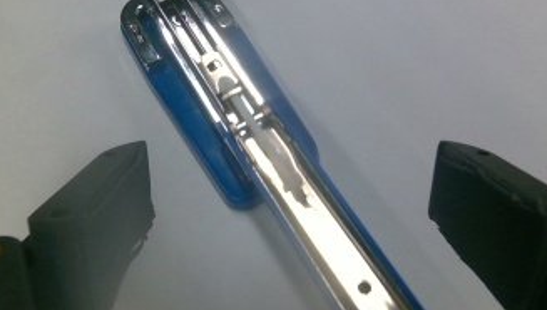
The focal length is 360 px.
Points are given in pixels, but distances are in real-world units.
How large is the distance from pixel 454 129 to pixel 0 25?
0.261 metres

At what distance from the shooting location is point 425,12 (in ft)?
0.674

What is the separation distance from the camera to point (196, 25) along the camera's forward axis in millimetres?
166

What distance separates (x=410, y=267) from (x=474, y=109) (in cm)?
8.5

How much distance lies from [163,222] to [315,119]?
0.285 ft

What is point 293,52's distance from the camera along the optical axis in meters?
0.196

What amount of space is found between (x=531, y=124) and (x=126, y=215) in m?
0.187

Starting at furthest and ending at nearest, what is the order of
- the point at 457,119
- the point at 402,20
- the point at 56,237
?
the point at 402,20, the point at 457,119, the point at 56,237

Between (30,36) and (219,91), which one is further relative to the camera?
(30,36)

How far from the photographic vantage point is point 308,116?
0.597 ft

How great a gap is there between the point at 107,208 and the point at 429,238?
135mm

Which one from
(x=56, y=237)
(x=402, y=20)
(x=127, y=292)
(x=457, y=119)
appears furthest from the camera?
(x=402, y=20)

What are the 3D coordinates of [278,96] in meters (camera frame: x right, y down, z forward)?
(0.002, -0.028, 0.174)

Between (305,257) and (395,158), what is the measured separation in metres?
0.073

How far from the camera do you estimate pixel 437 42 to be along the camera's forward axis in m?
0.197

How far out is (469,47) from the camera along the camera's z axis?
7.71 inches

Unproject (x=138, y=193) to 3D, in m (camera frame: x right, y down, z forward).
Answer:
(-0.033, 0.009, 0.086)

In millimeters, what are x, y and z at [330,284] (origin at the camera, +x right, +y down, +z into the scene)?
(18, 42, 122)

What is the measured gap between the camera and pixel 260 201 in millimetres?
162

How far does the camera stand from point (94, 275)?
68 millimetres

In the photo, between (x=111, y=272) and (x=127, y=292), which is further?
(x=127, y=292)

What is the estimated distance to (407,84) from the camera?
18.8 centimetres

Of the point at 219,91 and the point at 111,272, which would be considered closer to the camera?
the point at 111,272
